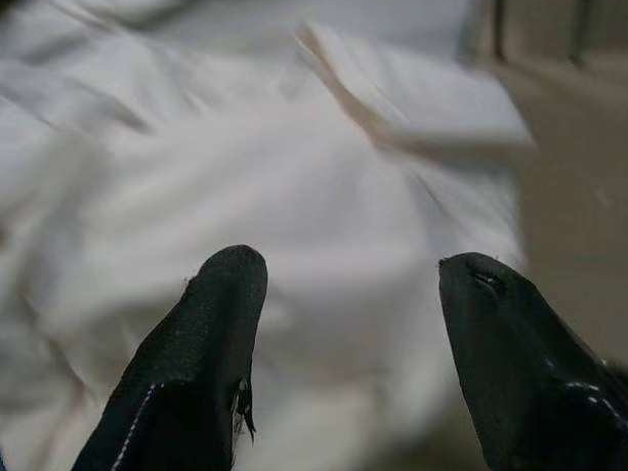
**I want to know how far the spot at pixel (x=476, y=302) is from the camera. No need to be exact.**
80 millimeters

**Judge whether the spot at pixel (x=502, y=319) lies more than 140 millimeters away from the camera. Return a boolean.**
false

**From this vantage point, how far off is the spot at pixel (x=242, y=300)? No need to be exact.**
78 millimeters

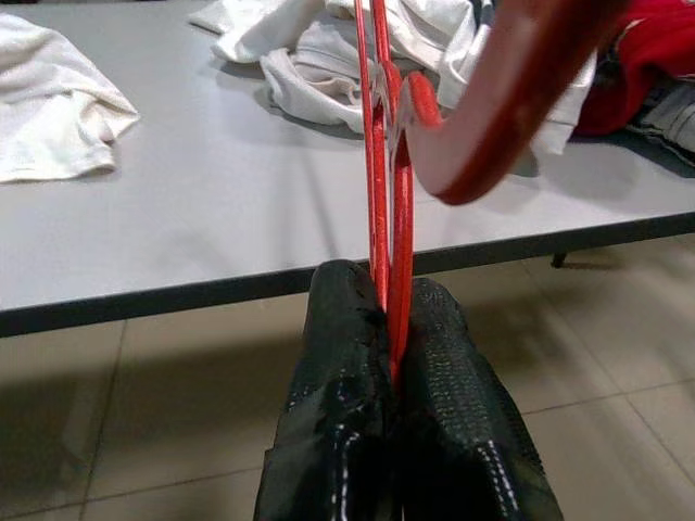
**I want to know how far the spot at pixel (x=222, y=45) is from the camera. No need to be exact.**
405 millimeters

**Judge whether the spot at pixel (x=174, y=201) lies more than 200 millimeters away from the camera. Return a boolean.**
true

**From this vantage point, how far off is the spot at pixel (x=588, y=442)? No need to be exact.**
842 millimeters

